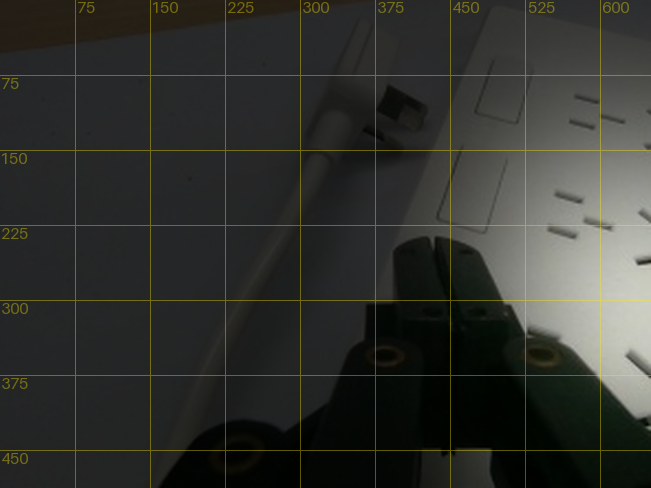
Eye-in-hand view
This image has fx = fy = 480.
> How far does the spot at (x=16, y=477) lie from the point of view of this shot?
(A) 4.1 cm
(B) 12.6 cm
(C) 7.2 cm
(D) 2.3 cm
(B)
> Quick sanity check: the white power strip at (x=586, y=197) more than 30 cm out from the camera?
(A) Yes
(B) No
(B)
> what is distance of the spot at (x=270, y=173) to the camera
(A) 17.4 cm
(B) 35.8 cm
(A)
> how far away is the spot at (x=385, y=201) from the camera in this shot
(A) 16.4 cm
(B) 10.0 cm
(A)
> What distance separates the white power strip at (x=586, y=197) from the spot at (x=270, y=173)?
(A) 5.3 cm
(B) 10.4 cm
(B)
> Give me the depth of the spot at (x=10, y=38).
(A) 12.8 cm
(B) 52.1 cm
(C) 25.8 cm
(C)
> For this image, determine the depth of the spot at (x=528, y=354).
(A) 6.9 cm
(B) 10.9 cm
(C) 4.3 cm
(A)
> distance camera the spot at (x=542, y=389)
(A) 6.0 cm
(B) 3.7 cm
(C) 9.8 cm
(A)
